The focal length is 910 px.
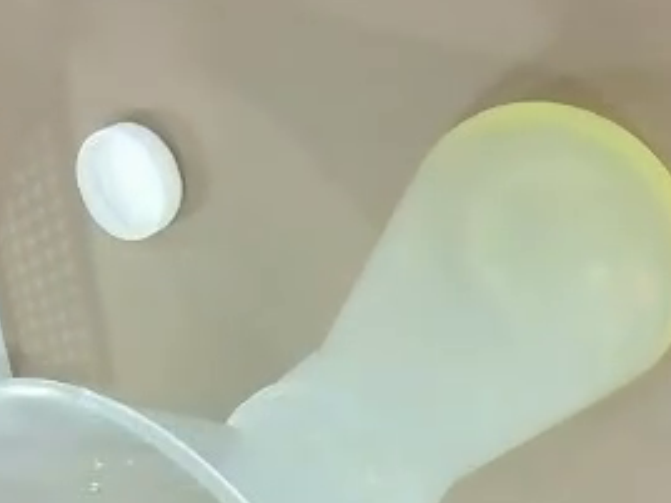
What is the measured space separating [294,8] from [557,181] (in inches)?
4.77

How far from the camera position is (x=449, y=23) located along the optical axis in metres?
0.311

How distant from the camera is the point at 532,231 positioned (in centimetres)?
30.2

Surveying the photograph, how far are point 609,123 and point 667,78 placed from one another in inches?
0.99

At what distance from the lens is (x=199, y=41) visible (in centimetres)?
36.8

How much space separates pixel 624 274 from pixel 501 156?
5.8 cm

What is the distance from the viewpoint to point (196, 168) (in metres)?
0.392

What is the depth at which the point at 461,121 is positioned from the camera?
0.321 m

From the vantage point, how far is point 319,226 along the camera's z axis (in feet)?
1.213

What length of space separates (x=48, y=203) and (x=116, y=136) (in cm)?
7.6

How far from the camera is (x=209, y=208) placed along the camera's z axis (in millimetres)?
396

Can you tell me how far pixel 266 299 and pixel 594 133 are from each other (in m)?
0.173

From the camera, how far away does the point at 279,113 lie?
1.184ft

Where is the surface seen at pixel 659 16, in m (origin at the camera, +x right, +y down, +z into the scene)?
(0.103, -0.078, 0.273)

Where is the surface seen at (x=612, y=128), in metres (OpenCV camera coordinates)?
(0.088, -0.041, 0.281)

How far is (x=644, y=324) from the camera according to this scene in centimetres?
29.3

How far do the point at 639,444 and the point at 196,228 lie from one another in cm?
21.3

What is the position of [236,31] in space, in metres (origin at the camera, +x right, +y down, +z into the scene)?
(-0.039, -0.090, 0.357)
